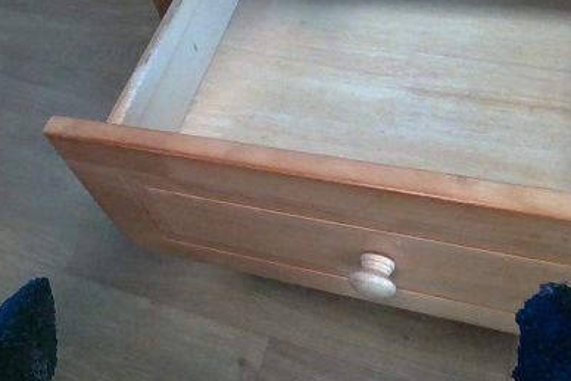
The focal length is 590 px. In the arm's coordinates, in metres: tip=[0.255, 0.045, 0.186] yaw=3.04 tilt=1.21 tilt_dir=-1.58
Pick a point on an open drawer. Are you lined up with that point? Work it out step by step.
Open drawer: pixel (378, 193)
Going straight down, the gripper lands: below the picture
Error right in the picture ≈ 0.029 m
Error up in the picture ≈ 0.111 m
Picture right, in the arm's axes = (cos(yaw), sin(yaw)) = (cos(3.04), sin(3.04)) = (-0.995, 0.101)
Picture up, in the arm's axes = (-sin(yaw), cos(yaw)) = (-0.101, -0.995)
Move = error right × picture right + error up × picture up = 0.029 × (-0.995, 0.101) + 0.111 × (-0.101, -0.995) = (-0.040, -0.108) m
Goal = tip + move = (0.255, 0.045) + (-0.040, -0.108) = (0.215, -0.063) m
Length of the move = √((-0.040)² + (-0.108)²) = 0.115 m
Lined up (within 0.02 m)? 0.115 ≥ 0.02, so no
